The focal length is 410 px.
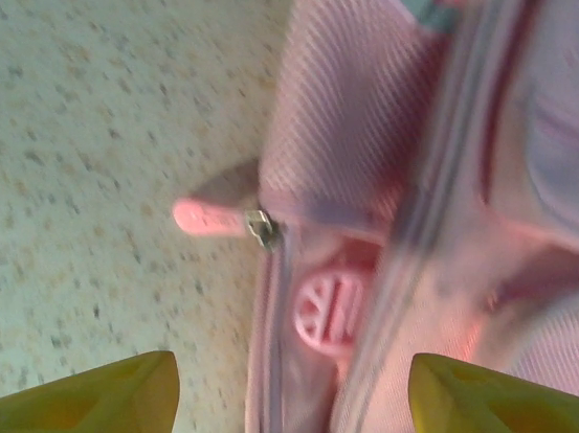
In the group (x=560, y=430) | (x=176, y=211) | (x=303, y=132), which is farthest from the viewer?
(x=176, y=211)

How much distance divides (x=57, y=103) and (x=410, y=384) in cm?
13.4

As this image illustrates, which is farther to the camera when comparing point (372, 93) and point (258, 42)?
point (258, 42)

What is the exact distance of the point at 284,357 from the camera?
0.146 m

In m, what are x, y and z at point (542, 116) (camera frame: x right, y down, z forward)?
(0.086, -0.034, 0.139)

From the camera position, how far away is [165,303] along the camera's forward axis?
0.501 ft

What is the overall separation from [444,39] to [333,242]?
0.079 metres

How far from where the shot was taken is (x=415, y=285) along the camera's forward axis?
5.44 inches

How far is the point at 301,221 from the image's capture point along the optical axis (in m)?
0.135

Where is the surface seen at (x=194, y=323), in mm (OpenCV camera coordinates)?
(-37, 42, 158)

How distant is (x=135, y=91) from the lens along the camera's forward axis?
143 mm

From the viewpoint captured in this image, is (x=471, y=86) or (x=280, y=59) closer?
(x=471, y=86)

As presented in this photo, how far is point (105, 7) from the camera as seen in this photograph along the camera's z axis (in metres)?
0.137

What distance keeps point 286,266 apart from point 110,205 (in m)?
0.065

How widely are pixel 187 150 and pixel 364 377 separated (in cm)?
10.5

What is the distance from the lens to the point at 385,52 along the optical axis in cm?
13.6

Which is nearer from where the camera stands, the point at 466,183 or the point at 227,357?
the point at 466,183

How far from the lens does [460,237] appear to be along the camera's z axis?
13.9cm

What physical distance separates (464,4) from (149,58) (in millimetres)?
107

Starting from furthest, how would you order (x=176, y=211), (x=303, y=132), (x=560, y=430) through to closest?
(x=176, y=211) → (x=303, y=132) → (x=560, y=430)

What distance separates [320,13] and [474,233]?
89 mm

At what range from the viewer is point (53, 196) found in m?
0.133

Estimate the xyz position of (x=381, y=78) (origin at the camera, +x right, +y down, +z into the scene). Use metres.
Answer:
(0.031, -0.046, 0.138)
